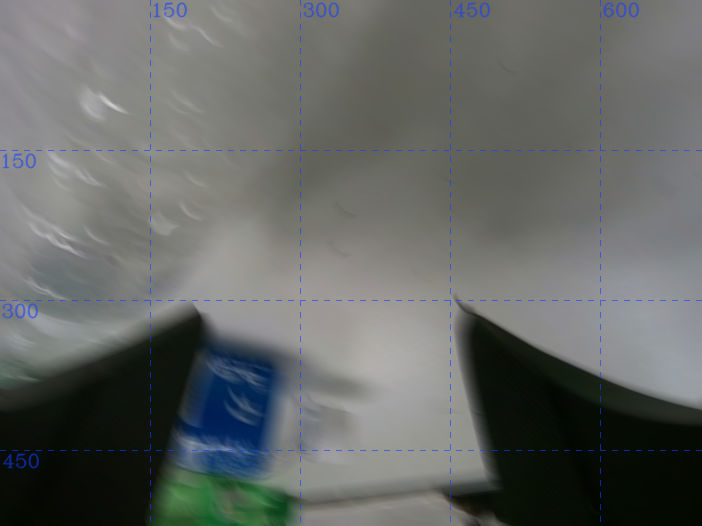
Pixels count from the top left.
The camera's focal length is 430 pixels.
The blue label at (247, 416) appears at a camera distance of 22.3 centimetres.
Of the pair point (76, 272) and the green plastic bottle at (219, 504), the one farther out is the green plastic bottle at (219, 504).
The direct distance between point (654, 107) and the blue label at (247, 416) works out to 21.4 centimetres.
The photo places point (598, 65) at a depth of 11.7 centimetres.
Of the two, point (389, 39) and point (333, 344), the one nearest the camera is point (389, 39).
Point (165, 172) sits 15.8 centimetres from the camera.
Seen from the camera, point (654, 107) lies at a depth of 12.5 centimetres.
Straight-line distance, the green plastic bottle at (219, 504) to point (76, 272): 33.5 centimetres.
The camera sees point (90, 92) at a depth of 13.6 centimetres.
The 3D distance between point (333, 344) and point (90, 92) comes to 16.1 centimetres.
